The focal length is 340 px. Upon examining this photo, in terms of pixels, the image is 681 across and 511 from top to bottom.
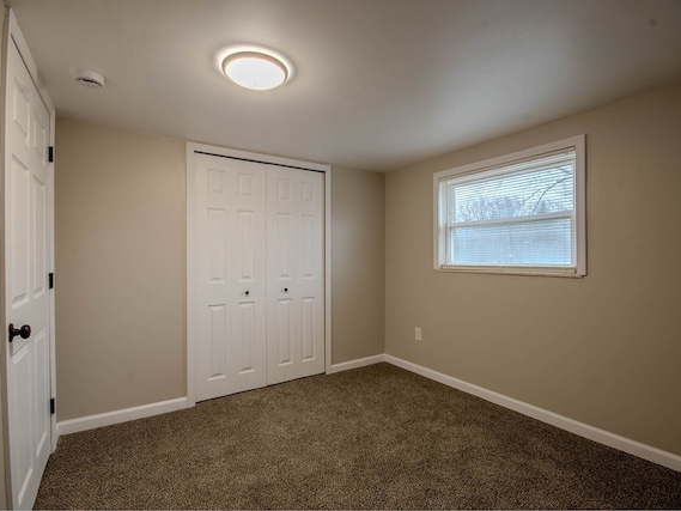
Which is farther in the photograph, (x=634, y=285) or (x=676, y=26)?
(x=634, y=285)

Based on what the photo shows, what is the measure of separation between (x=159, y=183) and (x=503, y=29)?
2.60m

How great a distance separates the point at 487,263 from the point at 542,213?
624 millimetres

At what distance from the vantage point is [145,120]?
2.54 m

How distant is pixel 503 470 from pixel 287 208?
274cm

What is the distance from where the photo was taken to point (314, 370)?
144 inches

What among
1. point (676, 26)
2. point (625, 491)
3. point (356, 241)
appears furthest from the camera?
point (356, 241)

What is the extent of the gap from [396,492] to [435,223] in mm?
2386

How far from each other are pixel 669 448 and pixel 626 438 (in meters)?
0.21

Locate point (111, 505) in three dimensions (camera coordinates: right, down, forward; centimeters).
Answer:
(-116, 128, 178)

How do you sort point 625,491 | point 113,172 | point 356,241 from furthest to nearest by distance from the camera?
1. point 356,241
2. point 113,172
3. point 625,491

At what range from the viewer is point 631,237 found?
84.6 inches

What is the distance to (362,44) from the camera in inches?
64.8

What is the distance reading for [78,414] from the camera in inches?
99.8

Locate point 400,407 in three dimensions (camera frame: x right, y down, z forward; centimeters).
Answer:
(50, 127, 285)

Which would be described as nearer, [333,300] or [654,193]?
[654,193]

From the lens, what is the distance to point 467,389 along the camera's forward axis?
3.16 metres

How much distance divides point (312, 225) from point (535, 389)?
2.49 metres

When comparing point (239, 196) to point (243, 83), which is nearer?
point (243, 83)

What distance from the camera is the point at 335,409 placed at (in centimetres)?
283

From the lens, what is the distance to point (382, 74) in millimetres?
1916

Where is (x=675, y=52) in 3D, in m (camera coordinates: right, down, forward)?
(1.66, -1.01, 1.67)

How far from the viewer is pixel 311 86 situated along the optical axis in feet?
6.72
